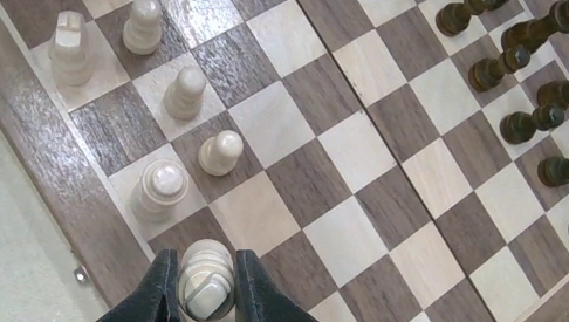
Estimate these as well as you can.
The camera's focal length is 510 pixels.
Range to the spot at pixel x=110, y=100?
0.206m.
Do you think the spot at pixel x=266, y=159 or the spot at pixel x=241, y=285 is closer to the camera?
The spot at pixel x=241, y=285.
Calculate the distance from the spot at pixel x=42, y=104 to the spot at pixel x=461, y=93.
0.198m.
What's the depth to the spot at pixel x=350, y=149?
0.240m.
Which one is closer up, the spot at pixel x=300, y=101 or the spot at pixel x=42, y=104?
The spot at pixel x=42, y=104.
